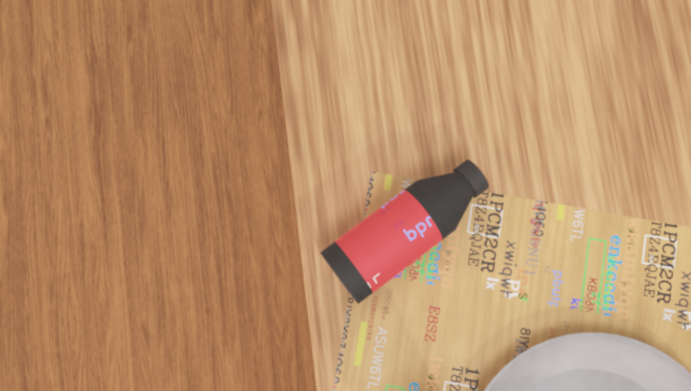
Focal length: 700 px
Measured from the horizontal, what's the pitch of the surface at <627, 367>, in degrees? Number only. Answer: 24
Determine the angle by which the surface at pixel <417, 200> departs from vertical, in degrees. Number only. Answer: 65
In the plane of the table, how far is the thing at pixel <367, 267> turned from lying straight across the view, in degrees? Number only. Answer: 37
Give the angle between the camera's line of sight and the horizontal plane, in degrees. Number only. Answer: 81
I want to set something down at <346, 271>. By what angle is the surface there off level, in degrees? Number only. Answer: 1
